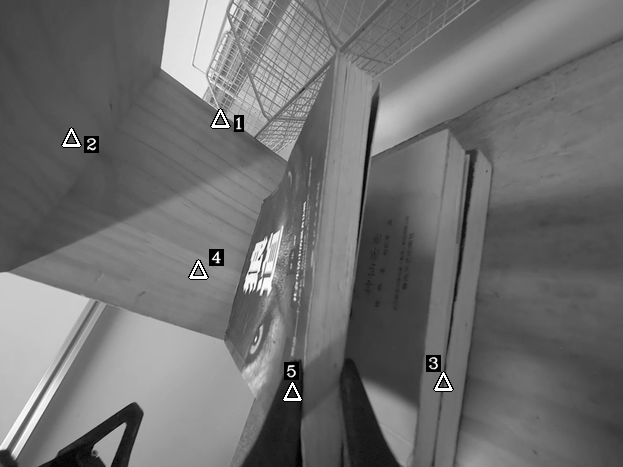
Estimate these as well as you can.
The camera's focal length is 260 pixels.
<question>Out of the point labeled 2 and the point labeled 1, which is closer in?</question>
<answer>The point labeled 2</answer>
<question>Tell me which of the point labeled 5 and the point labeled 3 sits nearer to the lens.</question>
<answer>The point labeled 5</answer>
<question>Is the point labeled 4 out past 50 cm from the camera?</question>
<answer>No</answer>
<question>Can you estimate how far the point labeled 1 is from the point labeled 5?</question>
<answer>About 27.8 cm</answer>
